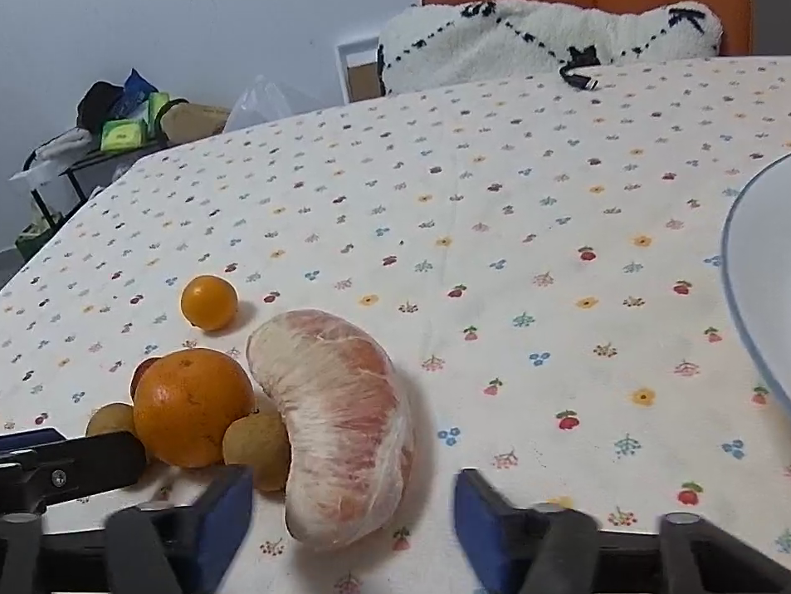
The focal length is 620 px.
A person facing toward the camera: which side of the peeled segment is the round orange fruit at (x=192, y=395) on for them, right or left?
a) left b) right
b)
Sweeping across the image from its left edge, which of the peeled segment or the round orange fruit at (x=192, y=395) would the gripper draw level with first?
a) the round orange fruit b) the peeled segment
a)
